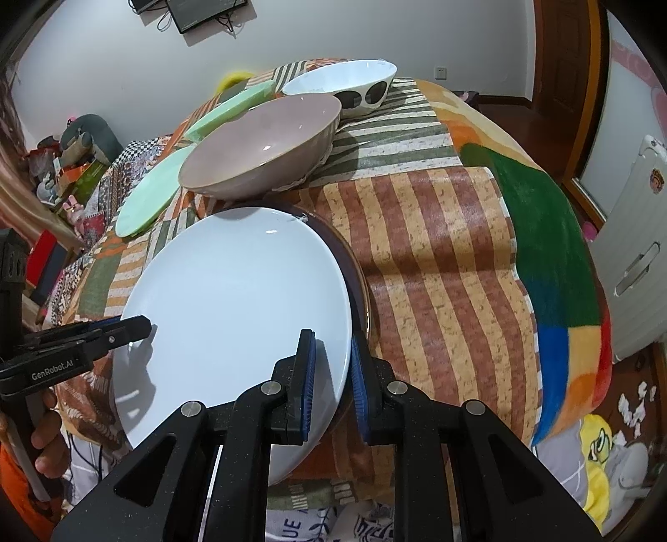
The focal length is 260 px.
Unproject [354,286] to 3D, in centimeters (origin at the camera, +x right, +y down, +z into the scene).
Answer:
(1.5, 0.5, 13.8)

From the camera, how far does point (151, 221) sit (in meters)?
0.27

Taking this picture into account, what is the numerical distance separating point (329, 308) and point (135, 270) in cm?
25.8

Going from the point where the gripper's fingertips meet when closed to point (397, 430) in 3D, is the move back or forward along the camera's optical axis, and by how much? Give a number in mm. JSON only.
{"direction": "back", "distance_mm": 65}

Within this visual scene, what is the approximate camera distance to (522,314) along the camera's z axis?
118 millimetres

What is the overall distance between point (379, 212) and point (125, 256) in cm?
32.5

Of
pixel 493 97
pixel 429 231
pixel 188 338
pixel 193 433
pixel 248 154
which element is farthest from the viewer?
pixel 493 97

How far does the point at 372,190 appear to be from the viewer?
0.16 m

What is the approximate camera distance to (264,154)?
0.24m

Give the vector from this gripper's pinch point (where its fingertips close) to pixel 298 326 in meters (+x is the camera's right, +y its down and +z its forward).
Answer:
(-0.016, -0.010, 0.006)

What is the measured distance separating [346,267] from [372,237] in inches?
1.14

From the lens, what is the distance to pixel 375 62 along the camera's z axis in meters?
0.25

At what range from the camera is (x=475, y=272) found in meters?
0.14

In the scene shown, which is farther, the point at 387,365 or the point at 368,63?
the point at 368,63

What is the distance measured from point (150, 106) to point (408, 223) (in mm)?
1779

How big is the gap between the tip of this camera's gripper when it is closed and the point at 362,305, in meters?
0.03

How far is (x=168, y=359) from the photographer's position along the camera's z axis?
6.17 inches

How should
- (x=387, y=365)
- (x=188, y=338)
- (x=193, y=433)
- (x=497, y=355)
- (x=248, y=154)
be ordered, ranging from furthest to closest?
(x=248, y=154) > (x=188, y=338) > (x=497, y=355) > (x=387, y=365) > (x=193, y=433)

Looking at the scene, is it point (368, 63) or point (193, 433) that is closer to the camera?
point (193, 433)

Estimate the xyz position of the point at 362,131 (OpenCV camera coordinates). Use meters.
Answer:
(0.037, -0.146, 0.227)

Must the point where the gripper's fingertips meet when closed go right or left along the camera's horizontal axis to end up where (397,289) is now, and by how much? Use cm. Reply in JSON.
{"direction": "right", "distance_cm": 4.3}

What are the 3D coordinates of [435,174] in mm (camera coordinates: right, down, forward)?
(67, -63, 139)

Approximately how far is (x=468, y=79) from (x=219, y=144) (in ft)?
6.22

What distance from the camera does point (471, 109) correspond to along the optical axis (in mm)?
256

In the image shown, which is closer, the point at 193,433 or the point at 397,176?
the point at 193,433

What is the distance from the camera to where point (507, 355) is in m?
0.11
